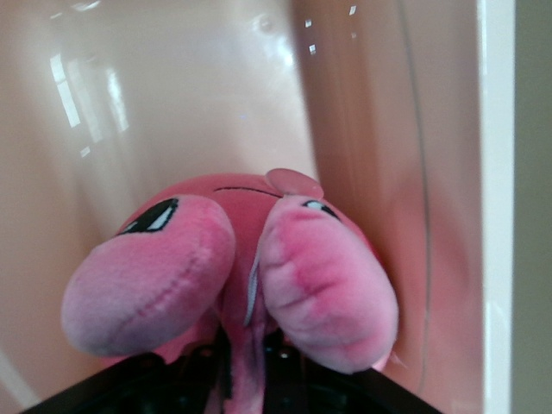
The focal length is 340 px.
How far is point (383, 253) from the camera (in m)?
0.234
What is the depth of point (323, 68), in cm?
22.6
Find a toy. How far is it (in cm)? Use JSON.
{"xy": [247, 254], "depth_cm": 12.9}
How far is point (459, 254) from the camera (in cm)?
19.6
